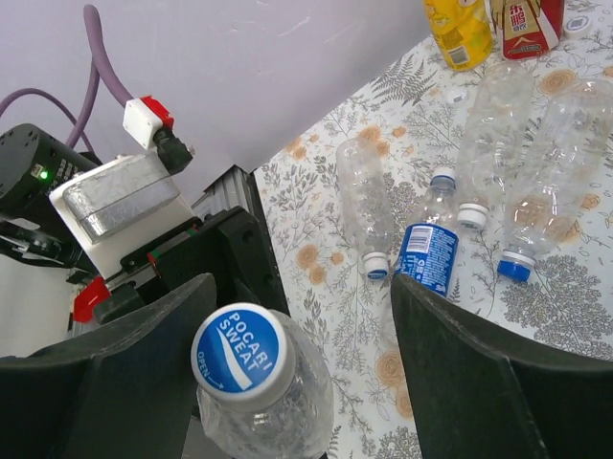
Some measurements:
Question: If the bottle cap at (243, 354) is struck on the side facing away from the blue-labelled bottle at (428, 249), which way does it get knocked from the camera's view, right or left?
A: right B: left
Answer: A

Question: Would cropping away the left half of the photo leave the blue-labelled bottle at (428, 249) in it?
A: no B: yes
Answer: B

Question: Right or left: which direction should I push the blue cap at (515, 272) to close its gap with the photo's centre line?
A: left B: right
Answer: A

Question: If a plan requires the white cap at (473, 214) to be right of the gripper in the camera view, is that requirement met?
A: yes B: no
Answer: A

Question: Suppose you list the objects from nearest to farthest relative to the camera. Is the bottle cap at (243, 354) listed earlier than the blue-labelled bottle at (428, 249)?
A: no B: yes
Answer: B

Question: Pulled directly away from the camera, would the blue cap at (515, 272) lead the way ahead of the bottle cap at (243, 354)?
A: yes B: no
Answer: A

